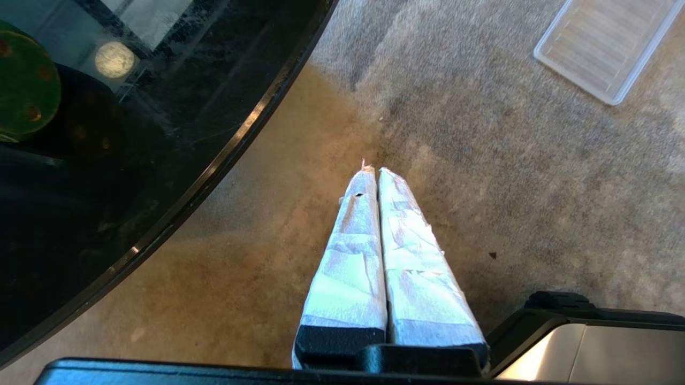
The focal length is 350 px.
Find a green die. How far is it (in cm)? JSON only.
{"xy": [24, 86], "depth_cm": 16.8}
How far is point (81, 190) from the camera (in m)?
0.189
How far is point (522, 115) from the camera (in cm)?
65.1
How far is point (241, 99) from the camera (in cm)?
19.5
